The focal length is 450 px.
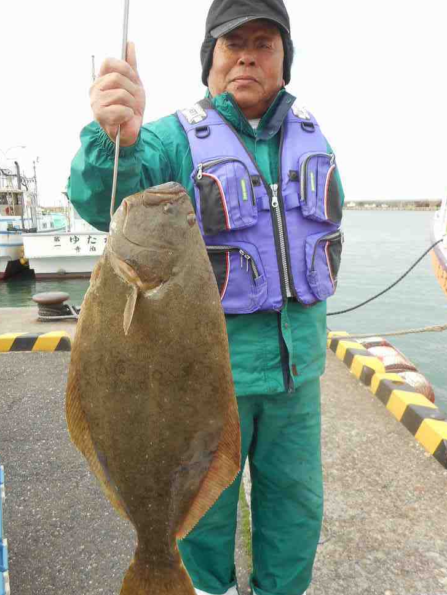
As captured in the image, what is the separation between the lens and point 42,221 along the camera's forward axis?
30843 mm

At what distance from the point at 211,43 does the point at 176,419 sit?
6.08ft

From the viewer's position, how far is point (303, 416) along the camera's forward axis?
224 cm

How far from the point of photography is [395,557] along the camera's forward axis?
289cm

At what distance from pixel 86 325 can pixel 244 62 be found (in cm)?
150

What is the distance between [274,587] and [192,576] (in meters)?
0.42

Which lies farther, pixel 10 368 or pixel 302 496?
pixel 10 368

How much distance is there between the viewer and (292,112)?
2.41 m

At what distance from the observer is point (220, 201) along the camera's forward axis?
2079 millimetres

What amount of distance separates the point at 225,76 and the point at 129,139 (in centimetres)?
82

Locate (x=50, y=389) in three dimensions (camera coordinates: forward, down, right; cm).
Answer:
(544, 111, -209)

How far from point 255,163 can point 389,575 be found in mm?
2573

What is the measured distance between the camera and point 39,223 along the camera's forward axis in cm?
2929

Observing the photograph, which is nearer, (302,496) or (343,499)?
(302,496)

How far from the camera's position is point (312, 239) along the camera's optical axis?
7.23ft

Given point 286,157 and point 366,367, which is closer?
point 286,157

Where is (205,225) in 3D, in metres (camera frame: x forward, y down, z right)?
(2.13, -0.34, -0.09)

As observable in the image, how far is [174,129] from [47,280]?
20.9 metres

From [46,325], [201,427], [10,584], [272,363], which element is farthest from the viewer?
[46,325]

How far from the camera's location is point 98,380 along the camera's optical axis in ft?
4.98

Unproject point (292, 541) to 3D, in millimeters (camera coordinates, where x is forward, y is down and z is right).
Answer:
(2275, 1237, 349)

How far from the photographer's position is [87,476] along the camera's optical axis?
3732mm

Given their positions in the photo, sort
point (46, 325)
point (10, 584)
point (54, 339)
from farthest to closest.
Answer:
point (46, 325), point (54, 339), point (10, 584)
